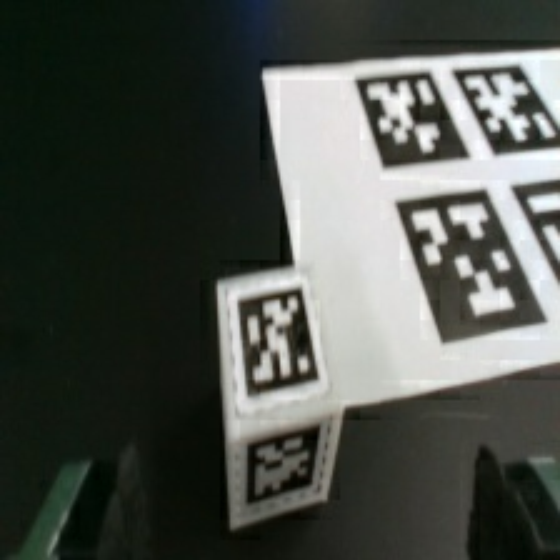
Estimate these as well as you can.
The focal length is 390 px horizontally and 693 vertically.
Guess how far the point at (93, 236) is from the lens. Tell me briefly.
16.3 centimetres from the camera.
How far away does the point at (223, 513) sit from the point where this was shot? Tell me briefly.
12.0 centimetres.
Checking: how far is the point at (221, 488) from the point at (263, 46)? Tell me briefly.
The distance is about 16.0 centimetres.
The point at (91, 321) closer than 21 centimetres to the lens?
yes
